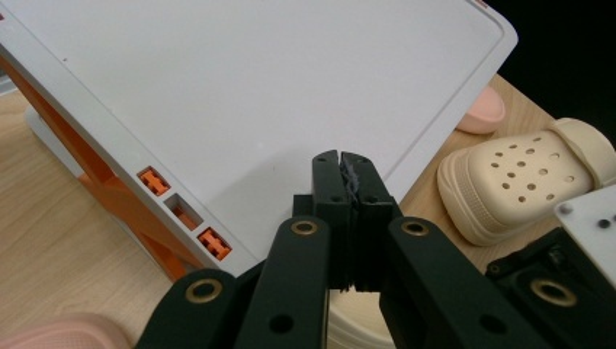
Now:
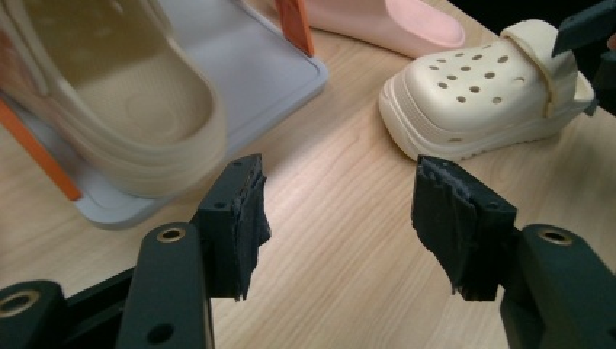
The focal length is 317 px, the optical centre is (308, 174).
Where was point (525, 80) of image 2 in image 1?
[574, 179]
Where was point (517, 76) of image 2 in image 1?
[568, 174]
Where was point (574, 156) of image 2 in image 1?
hidden
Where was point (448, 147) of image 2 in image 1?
[503, 233]
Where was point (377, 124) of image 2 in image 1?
[436, 205]
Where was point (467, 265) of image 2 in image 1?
on the gripper
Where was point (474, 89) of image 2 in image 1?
[531, 186]
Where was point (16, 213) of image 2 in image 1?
hidden
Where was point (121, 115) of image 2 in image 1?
hidden
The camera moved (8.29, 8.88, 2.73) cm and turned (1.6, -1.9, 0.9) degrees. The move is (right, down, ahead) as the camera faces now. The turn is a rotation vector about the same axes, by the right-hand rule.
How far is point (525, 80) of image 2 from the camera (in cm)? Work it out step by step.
In image 1: (574, 179)
Lens distortion: small
Without the rotation = (574, 179) rotated by (-1.6, 1.9, -0.9) degrees = (593, 184)
Disparity in y = 184 − 80 = 104 px
Pixels from centre = 184 − 174 = 10 px
Depth = (focal length × move down − pixels from centre × move ahead) / disparity = (317 × 8.88 − 10 × 2.73) / 104 = (2814.96 − 27.3) / 104 = 2787.66 / 104 = 26.8 cm
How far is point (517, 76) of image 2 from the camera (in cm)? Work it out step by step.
In image 1: (568, 174)
Lens distortion: small
Without the rotation = (568, 174) rotated by (-1.6, 1.9, -0.9) degrees = (586, 179)
Disparity in y = 179 − 76 = 103 px
Pixels from centre = 179 − 174 = 5 px
Depth = (focal length × move down − pixels from centre × move ahead) / disparity = (317 × 8.88 − 5 × 2.73) / 103 = (2814.96 − 13.65) / 103 = 2801.31 / 103 = 27.2 cm
